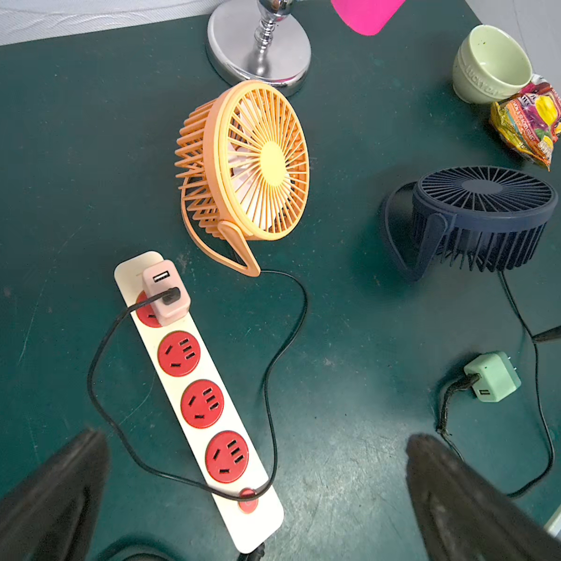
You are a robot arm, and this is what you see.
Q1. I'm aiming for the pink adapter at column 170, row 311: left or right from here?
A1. Left.

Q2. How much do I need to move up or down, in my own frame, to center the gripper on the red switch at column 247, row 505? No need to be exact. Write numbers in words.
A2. Down by eighteen centimetres.

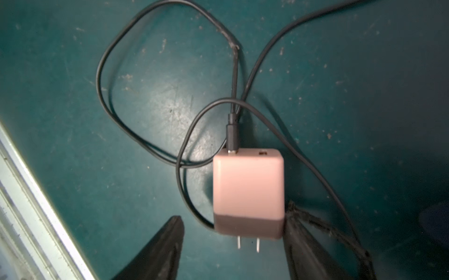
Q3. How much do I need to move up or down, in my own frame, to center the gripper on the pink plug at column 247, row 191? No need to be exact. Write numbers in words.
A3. Up by three centimetres.

